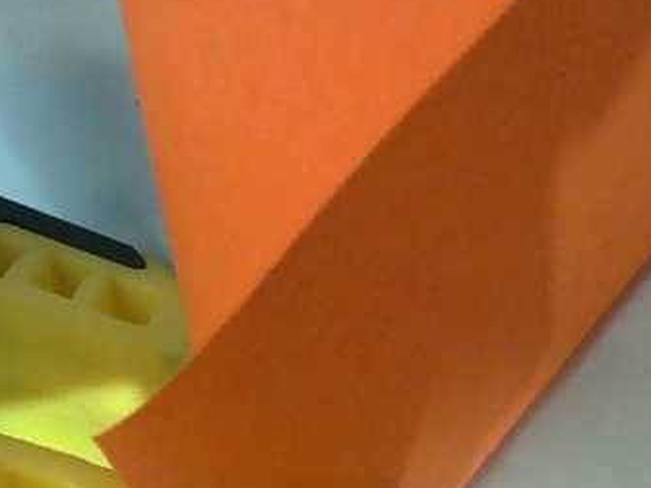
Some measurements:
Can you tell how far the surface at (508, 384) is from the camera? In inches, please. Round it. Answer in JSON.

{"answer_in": 3}

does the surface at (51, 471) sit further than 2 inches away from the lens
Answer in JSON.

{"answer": true}

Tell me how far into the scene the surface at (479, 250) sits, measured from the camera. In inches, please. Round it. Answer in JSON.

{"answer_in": 3}

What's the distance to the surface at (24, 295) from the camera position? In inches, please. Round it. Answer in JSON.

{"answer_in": 5}

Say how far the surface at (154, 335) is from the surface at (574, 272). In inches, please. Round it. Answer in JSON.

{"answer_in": 3}

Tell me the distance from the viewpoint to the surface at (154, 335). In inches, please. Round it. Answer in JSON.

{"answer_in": 5}

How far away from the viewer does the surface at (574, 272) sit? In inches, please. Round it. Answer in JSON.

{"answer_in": 3}

